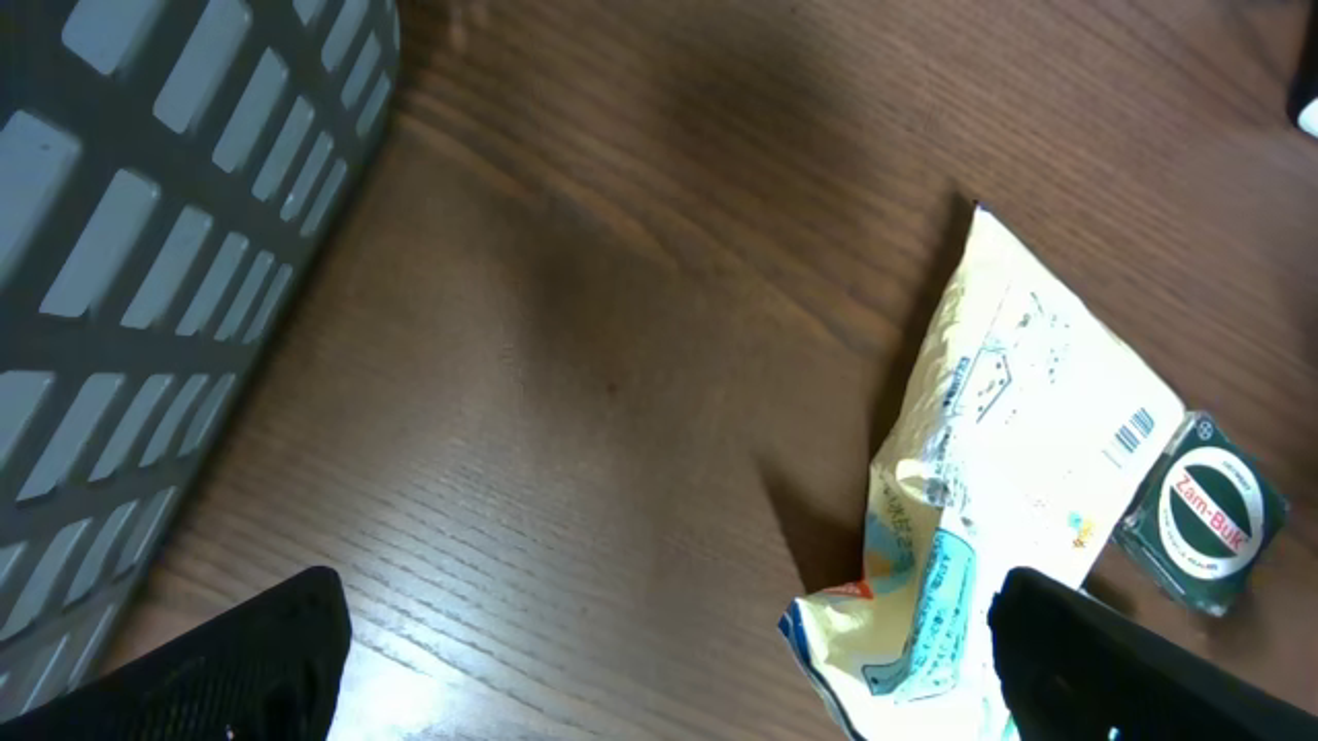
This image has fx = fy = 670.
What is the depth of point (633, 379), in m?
0.269
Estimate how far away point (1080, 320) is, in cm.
25.2
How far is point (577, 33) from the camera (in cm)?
27.3
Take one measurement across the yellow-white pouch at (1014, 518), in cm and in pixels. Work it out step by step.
True size ≈ 9.8 cm
Edges: (878, 454), (1094, 556)
Size in the image = sqrt((1094 - 878)^2 + (556 - 454)^2) = 239 px
